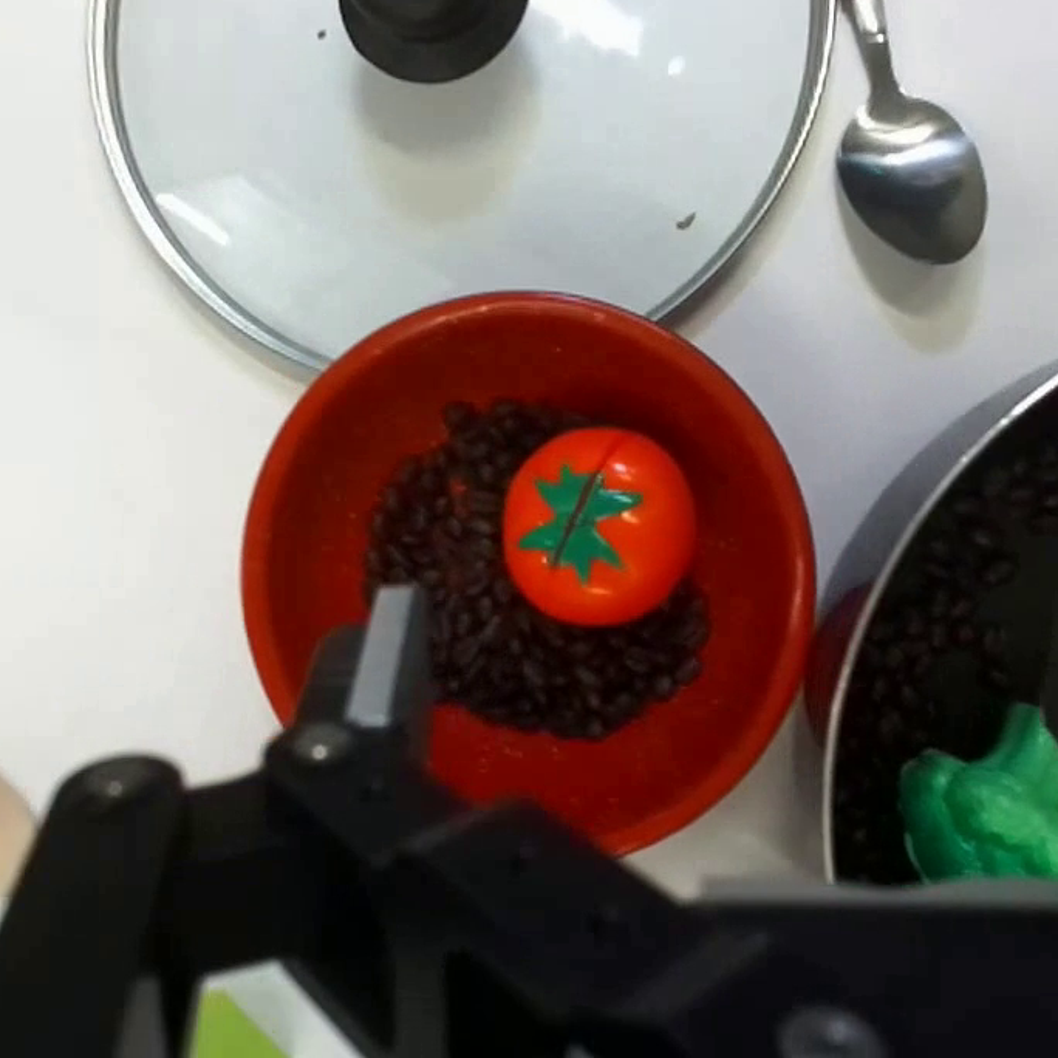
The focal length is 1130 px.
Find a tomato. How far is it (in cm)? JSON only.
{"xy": [634, 556], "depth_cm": 32.2}
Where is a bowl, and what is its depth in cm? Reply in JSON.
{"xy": [311, 532], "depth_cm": 35.4}
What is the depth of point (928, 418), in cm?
35.7
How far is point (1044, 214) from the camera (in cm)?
35.3
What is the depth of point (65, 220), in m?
0.40
